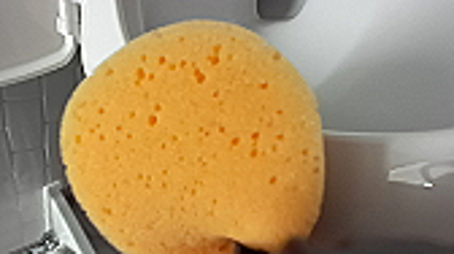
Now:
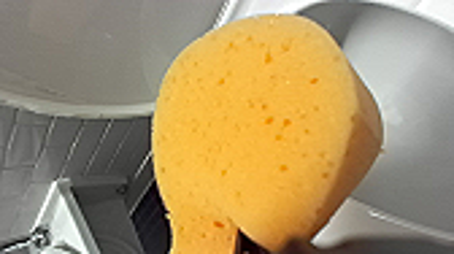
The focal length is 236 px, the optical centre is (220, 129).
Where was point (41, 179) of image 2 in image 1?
[28, 187]
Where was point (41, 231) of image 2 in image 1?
[51, 236]
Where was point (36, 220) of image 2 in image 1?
[44, 225]
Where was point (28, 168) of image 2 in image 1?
[7, 178]
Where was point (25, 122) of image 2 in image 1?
out of view
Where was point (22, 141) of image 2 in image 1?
out of view
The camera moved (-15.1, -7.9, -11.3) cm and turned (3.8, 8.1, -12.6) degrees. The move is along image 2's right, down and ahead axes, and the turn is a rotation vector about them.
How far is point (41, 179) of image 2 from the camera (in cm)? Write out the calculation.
In image 1: (28, 187)
Lens distortion: small
Without the rotation = (28, 187) rotated by (-3.8, -8.1, 12.6) degrees = (-50, 159)
Disparity in x = -50 − 41 = -91 px
Pixels from centre = -50 − 220 = -270 px
Depth = (focal length × move right − pixels from centre × move ahead) / disparity = (236 × (-15.1) − (-270) × (-11.3)) / (-91) = (-3563.6 − 3051) / (-91) = -6614.6 / (-91) = 72.7 cm
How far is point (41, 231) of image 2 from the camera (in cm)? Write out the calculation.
In image 1: (51, 236)
Lens distortion: small
Without the rotation = (51, 236) rotated by (-3.8, -8.1, 12.6) degrees = (-38, 221)
Disparity in x = -38 − 41 = -79 px
Pixels from centre = -38 − 220 = -258 px
Depth = (focal length × move right − pixels from centre × move ahead) / disparity = (236 × (-15.1) − (-258) × (-11.3)) / (-79) = (-3563.6 − 2915.4) / (-79) = -6479 / (-79) = 82.0 cm
